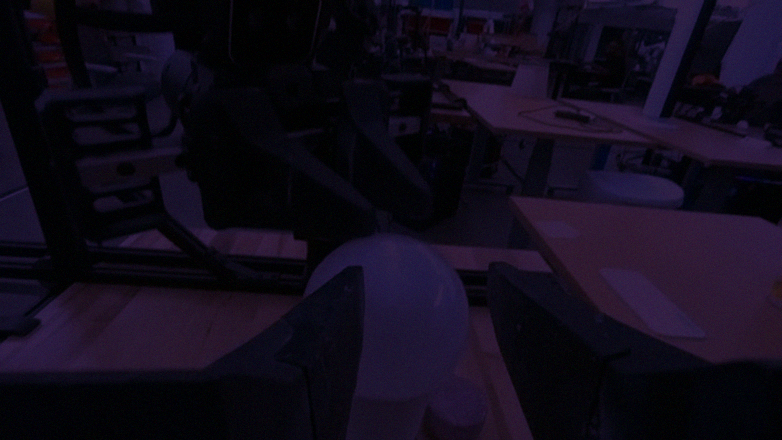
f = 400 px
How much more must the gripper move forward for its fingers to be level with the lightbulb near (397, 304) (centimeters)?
1.1 centimeters
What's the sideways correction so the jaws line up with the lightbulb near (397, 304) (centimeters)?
left 0.9 centimeters
